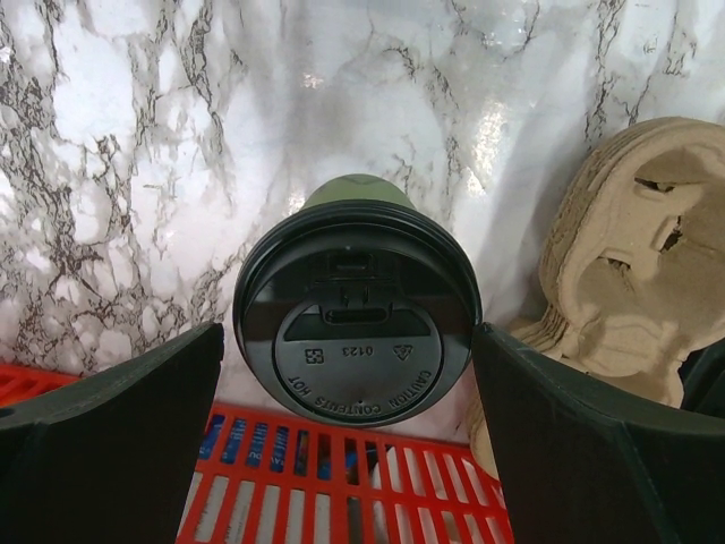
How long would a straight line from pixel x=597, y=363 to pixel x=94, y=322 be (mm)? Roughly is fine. about 301 millimetres
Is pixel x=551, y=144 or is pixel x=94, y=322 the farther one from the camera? pixel x=94, y=322
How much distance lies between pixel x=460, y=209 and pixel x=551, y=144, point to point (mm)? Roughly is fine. about 59 millimetres
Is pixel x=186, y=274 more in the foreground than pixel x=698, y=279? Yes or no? no
